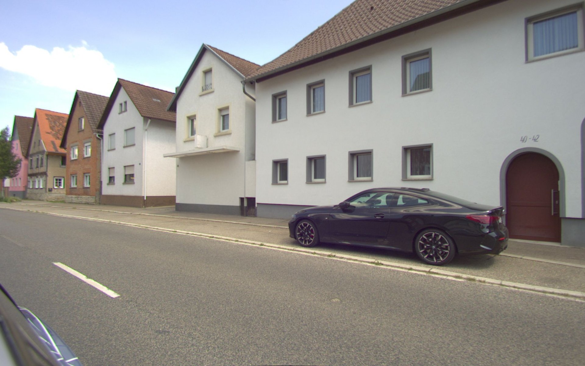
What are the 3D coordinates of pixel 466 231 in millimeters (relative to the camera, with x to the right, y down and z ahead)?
(3008, 814, 5124)

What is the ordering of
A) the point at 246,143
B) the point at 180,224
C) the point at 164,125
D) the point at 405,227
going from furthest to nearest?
the point at 164,125, the point at 246,143, the point at 180,224, the point at 405,227

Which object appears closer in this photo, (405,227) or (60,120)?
(405,227)

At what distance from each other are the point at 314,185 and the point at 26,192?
48.6 m

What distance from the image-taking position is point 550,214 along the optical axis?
24.0 feet

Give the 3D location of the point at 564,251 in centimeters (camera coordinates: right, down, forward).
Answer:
(583, 142, 642)

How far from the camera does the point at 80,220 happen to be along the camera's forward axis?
49.7ft

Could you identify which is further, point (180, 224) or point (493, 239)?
point (180, 224)

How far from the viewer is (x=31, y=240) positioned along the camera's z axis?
29.4 feet

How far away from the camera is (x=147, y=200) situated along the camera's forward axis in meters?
21.5

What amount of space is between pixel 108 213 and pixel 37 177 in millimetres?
28808

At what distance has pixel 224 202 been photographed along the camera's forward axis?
15382mm

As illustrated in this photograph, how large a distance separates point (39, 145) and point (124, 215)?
31.6 meters

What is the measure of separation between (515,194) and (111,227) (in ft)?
45.2

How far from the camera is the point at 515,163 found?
7.78m

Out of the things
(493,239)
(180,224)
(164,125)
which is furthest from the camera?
(164,125)

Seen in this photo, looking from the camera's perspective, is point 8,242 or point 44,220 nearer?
point 8,242

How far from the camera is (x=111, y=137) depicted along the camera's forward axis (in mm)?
25516

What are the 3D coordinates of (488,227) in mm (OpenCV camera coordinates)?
(3314, 723, 5012)

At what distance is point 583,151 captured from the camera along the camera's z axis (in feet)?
22.0

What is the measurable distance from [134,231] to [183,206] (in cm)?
673

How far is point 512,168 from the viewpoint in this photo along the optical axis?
7811 mm

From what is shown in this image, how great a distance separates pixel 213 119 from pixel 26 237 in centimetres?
909
